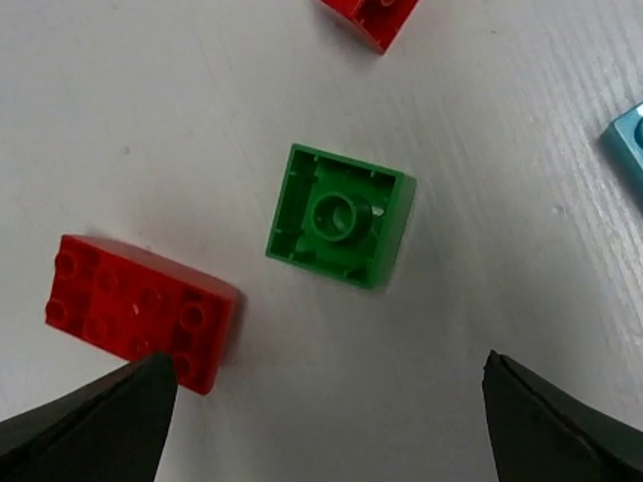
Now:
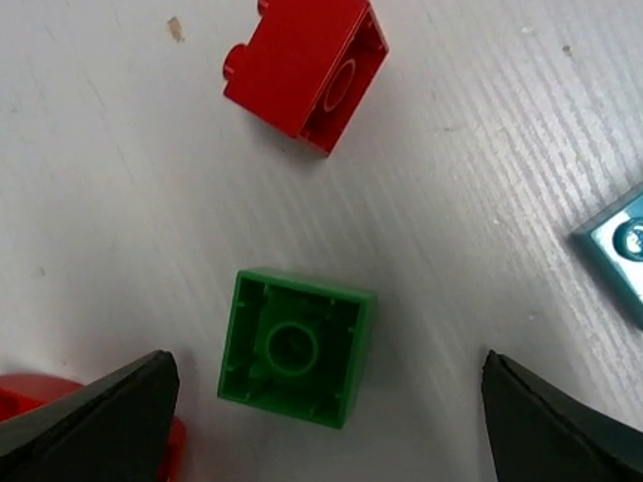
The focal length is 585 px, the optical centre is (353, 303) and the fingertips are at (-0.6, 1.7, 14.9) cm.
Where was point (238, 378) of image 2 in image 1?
[285, 240]
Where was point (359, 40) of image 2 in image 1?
out of view
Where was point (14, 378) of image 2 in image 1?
[97, 239]
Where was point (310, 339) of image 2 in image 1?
[350, 208]
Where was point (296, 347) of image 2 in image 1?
[338, 215]
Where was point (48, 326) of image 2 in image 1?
[128, 200]
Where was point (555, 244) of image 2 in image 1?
[585, 144]
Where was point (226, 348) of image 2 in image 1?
[277, 211]
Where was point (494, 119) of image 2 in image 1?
[539, 24]
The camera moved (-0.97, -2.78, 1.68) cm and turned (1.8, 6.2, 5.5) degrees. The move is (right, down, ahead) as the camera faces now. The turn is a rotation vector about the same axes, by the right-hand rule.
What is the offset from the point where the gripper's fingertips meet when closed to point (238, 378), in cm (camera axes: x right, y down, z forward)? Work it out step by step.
In image 1: (285, 240)
Lens distortion: small
With the camera's turn undone = (285, 240) rotated by (-1.8, -6.2, -5.5) degrees = (215, 267)
Disparity in y = 267 − 378 = -111 px
Pixels from centre = 267 − 303 = -36 px
Depth = (focal length × move down − pixels from centre × move ahead) / disparity = (585 × (-2.78) − (-36) × 1.68) / (-111) = (-1626.3 − (-60.48)) / (-111) = -1565.82 / (-111) = 14.1 cm
Right of the camera = (x − centre x) × depth / focal length = (238 − 353) × 14.1 / 585 = -2.8 cm
Down from the camera = (y − centre y) × depth / focal length = (378 − 303) × 14.1 / 585 = 1.8 cm
Offset = (right, down, depth) − fingertips = (-2.8, 1.8, 14.1) − (-0.6, 1.7, 14.9) = (-2.2, 0.1, -0.8) cm
Between the fingers? maybe
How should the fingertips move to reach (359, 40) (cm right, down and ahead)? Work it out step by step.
In image 1: out of view, so can't triangulate
Estimated depth ≈ 13.7 cm
Right of the camera = (x − centre x) × depth / focal length = (359 − 353) × 13.7 / 585 = 0.1 cm
Down from the camera = (y − centre y) × depth / focal length = (40 − 303) × 13.7 / 585 = -6.2 cm
Offset = (right, down, depth) − fingertips = (0.1, -6.2, 13.7) − (-0.6, 1.7, 14.9) = (0.7, -7.9, -1.2) cm
Between the fingers? no
